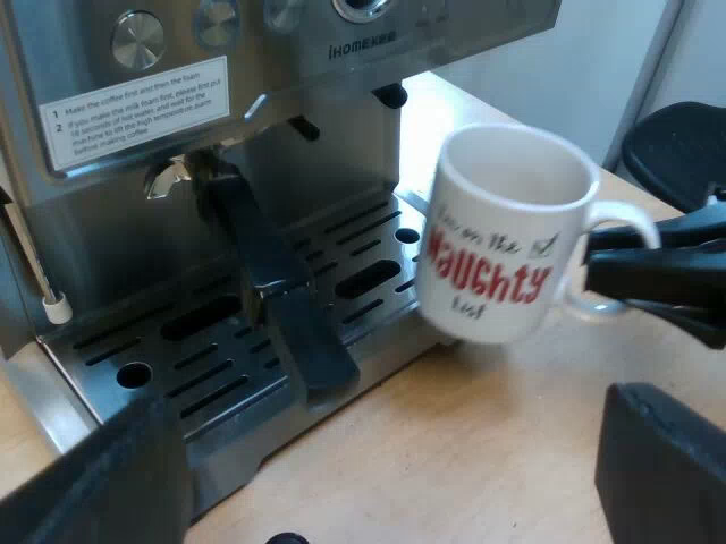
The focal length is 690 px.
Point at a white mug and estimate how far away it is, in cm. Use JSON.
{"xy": [499, 238], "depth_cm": 34.2}
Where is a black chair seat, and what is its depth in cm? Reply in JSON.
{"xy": [669, 147], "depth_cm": 112.9}
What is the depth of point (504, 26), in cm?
35.6
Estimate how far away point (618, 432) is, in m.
0.110
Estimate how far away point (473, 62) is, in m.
1.513
